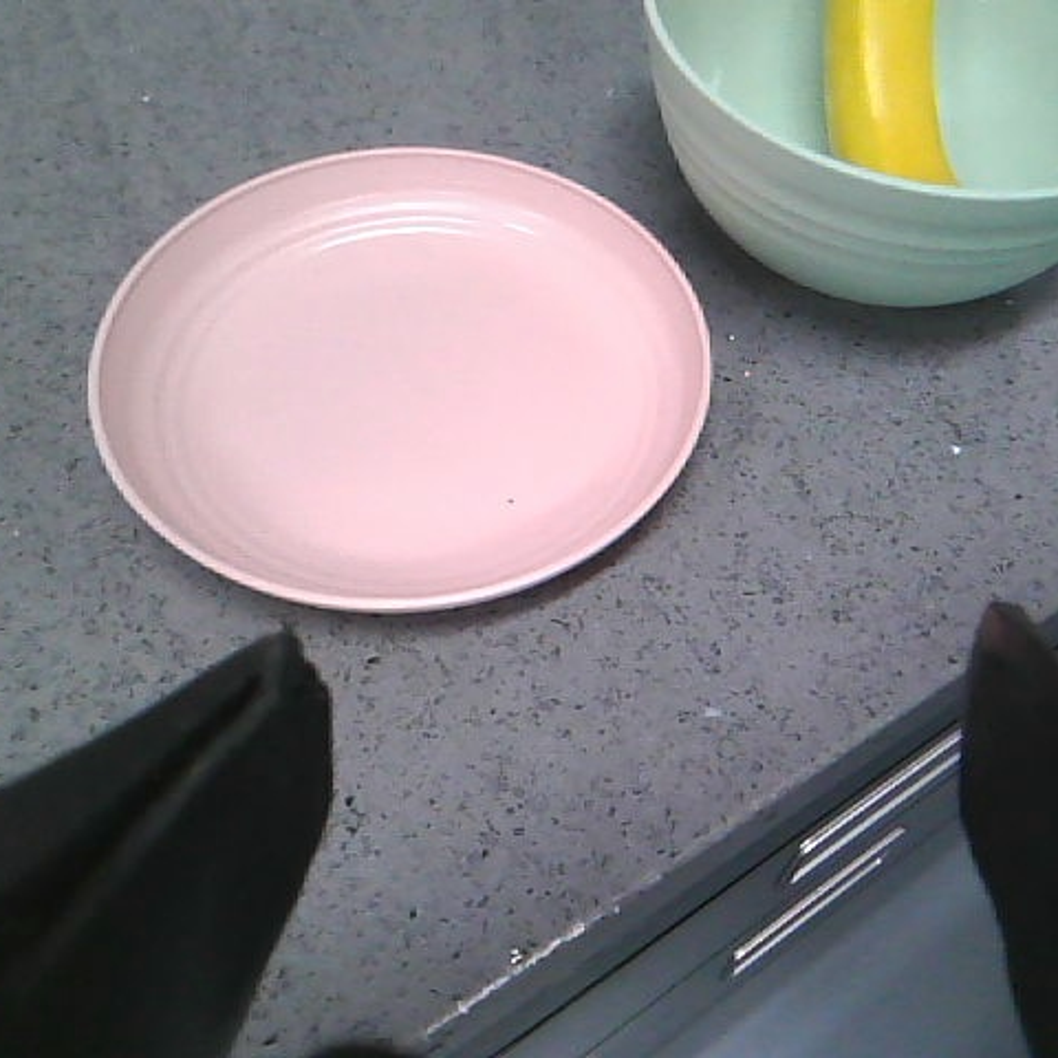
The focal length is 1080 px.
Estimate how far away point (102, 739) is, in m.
0.085
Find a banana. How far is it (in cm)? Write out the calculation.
Pixel: (882, 109)
Opposite edges: (828, 100), (933, 86)
Span in pixels = sqrt((933 - 828)^2 + (100 - 86)^2) = 106 px
Real span: about 4.0 cm
Distance from the camera = focal length * real span / span in pixels = 1080 * 4.0 / 106 = 40.8 cm
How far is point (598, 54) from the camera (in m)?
0.501
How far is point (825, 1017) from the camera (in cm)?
102.6
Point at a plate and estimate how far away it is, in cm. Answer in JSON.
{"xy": [402, 375], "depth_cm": 37.7}
